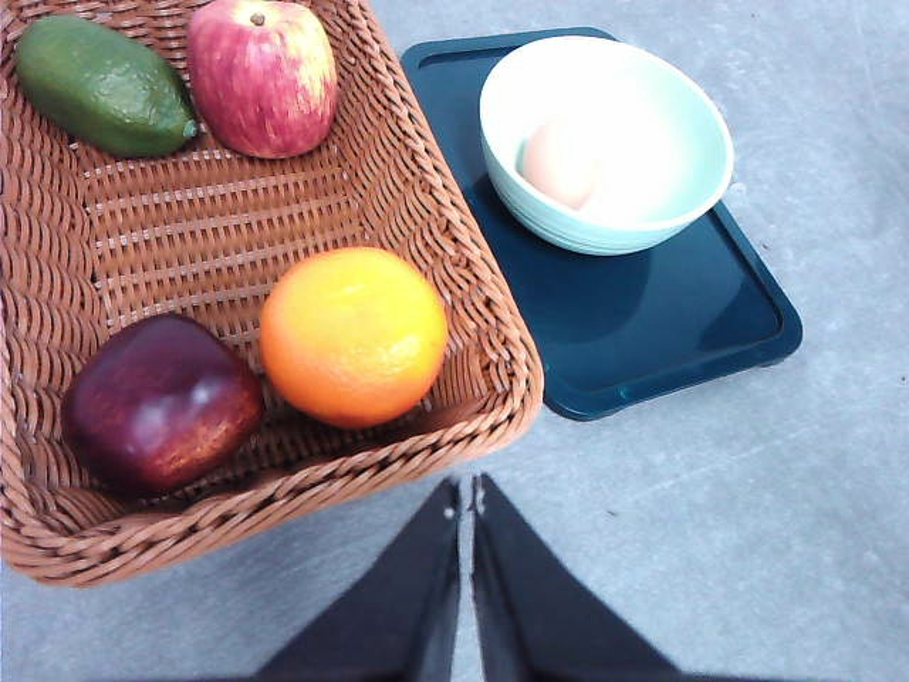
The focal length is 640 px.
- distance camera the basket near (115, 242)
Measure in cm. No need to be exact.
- It's 31 cm away.
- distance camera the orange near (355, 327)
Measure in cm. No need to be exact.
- It's 24 cm away.
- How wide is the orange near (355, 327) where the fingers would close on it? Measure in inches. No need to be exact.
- Close to 3 in.
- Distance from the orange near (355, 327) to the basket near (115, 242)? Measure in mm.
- Straight line: 150 mm.
